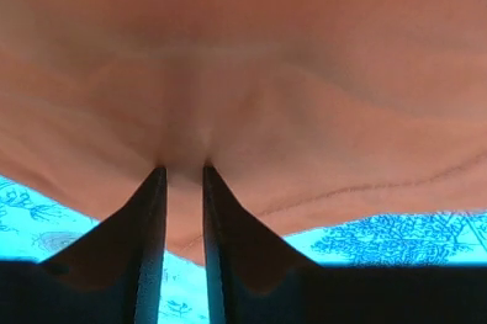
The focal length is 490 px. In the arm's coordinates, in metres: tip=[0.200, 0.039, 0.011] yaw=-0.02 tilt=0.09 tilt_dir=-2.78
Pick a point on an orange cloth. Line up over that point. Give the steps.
Orange cloth: pixel (323, 4)
Going straight down, the gripper lands at: (183, 174)
Gap right in the picture ≈ 0.028 m
Gap up in the picture ≈ 0.069 m
Picture right, in the arm's axes = (cos(yaw), sin(yaw)) = (cos(-0.02), sin(-0.02)) = (1.000, -0.020)
Picture up, in the arm's axes = (-sin(yaw), cos(yaw)) = (0.020, 1.000)
Move = gap right · picture right + gap up · picture up = 0.028 · (1.000, -0.020) + 0.069 · (0.020, 1.000) = (0.029, 0.068) m
New position = tip + move = (0.200, 0.039) + (0.029, 0.068) = (0.229, 0.107) m
Length of the move = √(0.029² + 0.068²) = 0.074 m
Already lined up (within 0.02 m)? 0.074 ≥ 0.02, so no
